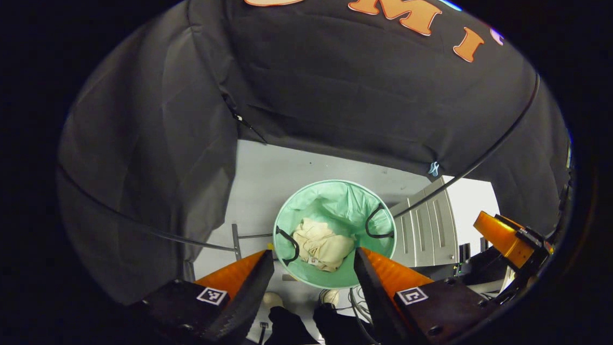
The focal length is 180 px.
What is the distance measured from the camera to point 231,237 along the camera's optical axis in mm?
918

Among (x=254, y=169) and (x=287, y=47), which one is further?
(x=254, y=169)

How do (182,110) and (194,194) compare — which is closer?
(182,110)

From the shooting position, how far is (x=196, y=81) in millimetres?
573

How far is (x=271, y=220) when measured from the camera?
99.8cm

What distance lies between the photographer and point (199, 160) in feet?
2.575

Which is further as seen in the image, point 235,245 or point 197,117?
point 235,245

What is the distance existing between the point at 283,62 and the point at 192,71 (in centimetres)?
42.0

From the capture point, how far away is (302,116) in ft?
2.959

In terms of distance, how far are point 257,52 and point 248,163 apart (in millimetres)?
857

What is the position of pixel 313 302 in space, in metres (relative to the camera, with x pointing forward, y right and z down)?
(0.680, 0.032, 0.792)

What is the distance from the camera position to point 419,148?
0.875 m

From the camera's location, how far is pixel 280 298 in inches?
26.29

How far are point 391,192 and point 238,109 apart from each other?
1.217m

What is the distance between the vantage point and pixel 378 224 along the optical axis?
575 millimetres

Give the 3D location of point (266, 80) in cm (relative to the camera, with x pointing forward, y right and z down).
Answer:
(71.1, -19.4, -50.6)

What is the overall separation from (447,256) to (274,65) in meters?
1.095

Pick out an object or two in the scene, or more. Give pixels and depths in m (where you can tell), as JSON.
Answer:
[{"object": "smooth grey floor", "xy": [271, 170], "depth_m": 1.187}, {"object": "laundry hamper", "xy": [334, 234]}, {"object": "white ribbed cabinet", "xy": [427, 235], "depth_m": 0.531}]
